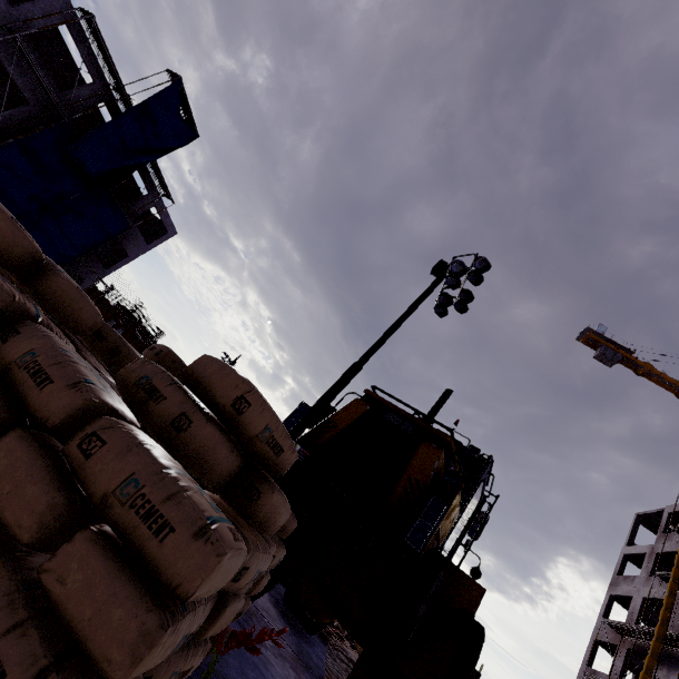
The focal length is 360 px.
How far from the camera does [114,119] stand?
22868 mm

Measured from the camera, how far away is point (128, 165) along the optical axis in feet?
81.9

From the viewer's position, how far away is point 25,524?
0.97 m

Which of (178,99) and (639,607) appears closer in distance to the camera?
(178,99)

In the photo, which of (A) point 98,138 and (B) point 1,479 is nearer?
(B) point 1,479

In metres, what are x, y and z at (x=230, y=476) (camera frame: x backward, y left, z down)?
(-1.49, 0.45, 0.57)

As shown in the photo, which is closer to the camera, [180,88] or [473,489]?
[473,489]

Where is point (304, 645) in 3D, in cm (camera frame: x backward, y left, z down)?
(-674, 64, 576)

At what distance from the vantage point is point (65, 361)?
1.29 metres

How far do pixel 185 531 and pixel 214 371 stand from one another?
653 millimetres

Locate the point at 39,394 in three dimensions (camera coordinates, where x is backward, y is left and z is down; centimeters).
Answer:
(-119, 98, 18)

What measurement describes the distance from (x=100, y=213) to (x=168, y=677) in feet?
102

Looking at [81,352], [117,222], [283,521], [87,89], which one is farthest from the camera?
[117,222]

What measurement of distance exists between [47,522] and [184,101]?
1302 inches

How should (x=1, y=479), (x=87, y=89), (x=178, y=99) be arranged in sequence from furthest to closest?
(x=178, y=99) → (x=87, y=89) → (x=1, y=479)

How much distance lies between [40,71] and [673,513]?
55713 millimetres

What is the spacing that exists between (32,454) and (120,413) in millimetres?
276

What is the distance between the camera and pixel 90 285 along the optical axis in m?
30.1

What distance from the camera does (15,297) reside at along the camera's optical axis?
1.47 metres

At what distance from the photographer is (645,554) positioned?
101ft

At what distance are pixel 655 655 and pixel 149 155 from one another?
46060 mm

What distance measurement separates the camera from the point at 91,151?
75.0 ft

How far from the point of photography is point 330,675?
6636 millimetres
